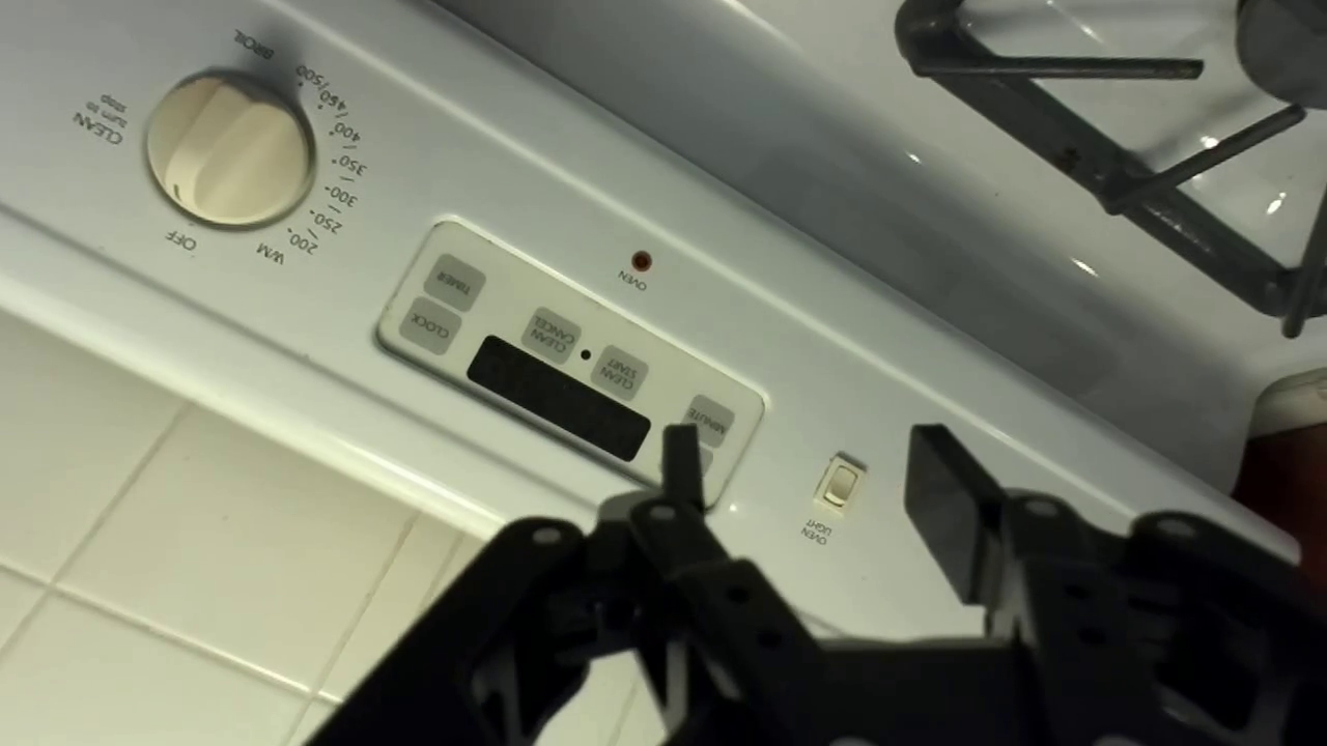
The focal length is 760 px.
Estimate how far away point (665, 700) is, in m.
0.112
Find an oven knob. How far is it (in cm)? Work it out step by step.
Location: (229, 147)
Edges: (181, 212), (275, 94)
Apparent span = sqrt((275 - 181)^2 + (212 - 94)^2) = 151 px
True span ≈ 4.9 cm
Depth = focal length * true span / apparent span = 760 * 4.9 / 151 = 24.7 cm
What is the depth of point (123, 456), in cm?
32.3
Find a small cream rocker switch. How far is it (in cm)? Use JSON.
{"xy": [840, 485], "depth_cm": 31.1}
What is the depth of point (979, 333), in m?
0.428
